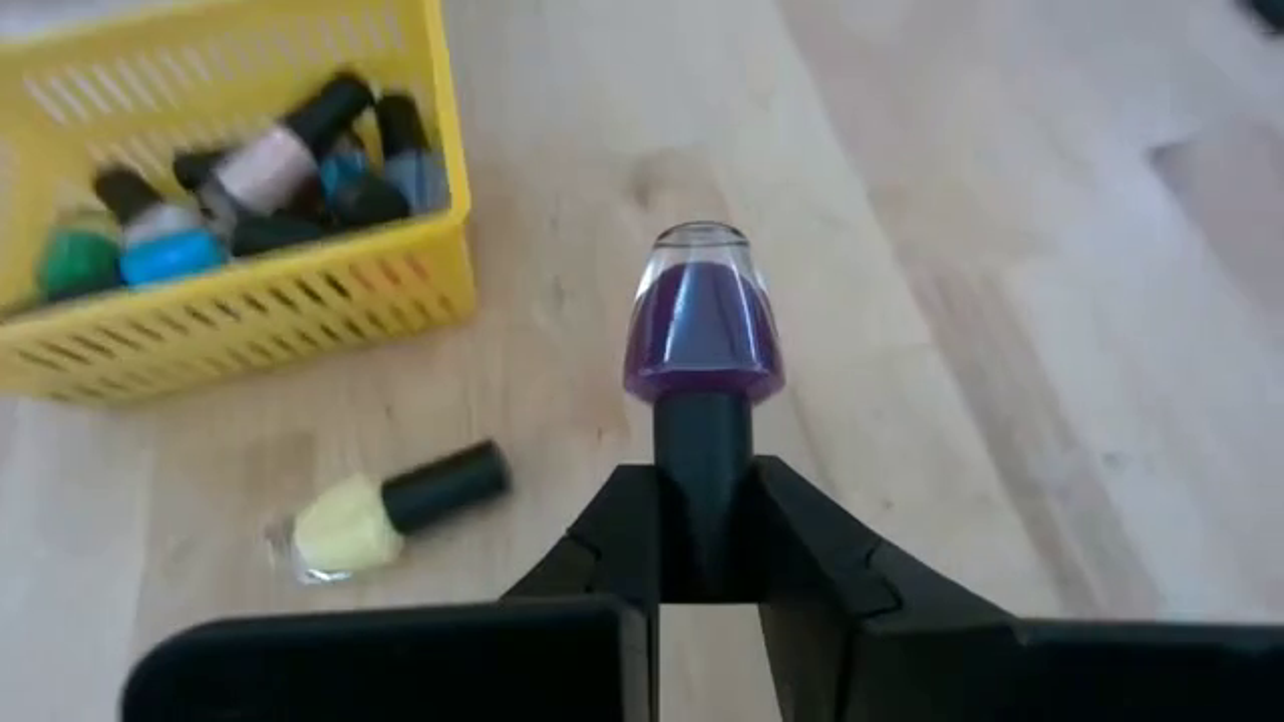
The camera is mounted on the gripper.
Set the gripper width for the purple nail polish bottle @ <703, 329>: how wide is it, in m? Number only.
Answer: 0.022
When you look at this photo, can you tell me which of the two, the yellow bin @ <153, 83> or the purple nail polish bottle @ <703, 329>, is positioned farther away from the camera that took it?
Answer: yellow bin
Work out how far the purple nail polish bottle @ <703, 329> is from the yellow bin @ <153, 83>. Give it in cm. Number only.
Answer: 21.8
